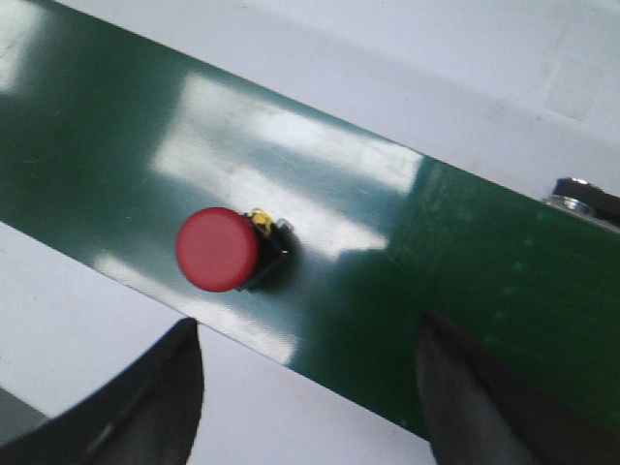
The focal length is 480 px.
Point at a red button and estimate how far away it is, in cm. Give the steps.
Position in the image: (216, 239)
Edges: (217, 207), (217, 291)
Span in pixels = 291 − 207 = 84 px
True span ≈ 3.7 cm
Distance from the camera = focal length × true span ÷ span in pixels = 480 × 3.7 ÷ 84 = 21.1 cm
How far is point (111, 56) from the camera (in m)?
0.308
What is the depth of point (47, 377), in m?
0.373
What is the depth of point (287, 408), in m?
0.345
